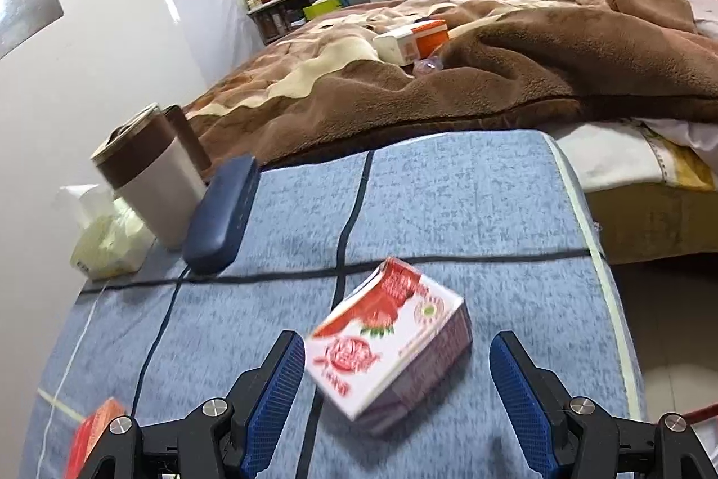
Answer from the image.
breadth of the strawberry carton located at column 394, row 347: 70 millimeters.
